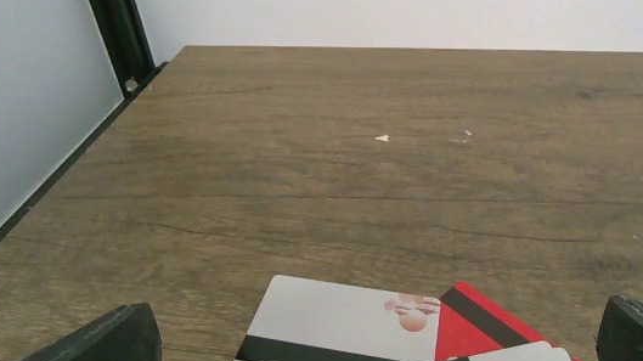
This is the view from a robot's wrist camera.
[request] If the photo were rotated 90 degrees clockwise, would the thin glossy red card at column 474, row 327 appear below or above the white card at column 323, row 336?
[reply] below
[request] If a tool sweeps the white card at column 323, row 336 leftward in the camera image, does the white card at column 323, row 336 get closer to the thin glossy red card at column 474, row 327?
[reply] no
